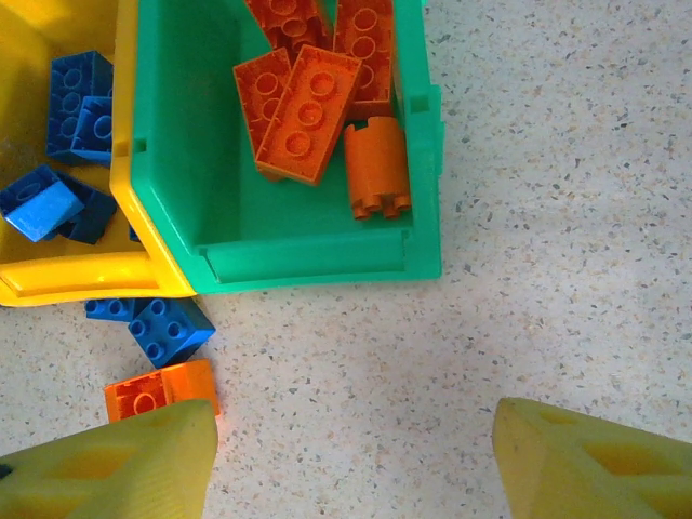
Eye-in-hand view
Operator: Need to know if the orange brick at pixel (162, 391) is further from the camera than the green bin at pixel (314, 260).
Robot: Yes
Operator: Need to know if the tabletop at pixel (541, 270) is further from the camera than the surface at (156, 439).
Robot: Yes
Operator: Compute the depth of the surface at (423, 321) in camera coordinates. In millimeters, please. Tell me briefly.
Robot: The depth of the surface at (423, 321) is 213 mm.
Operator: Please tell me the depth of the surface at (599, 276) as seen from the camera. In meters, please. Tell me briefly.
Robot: The distance between the lens and the surface at (599, 276) is 0.198 m.
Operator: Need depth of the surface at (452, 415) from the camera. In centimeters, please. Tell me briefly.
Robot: The surface at (452, 415) is at a depth of 20.4 cm.
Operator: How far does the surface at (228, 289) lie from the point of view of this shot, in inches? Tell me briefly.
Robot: Seen from the camera, the surface at (228, 289) lies at a depth of 8.1 in.
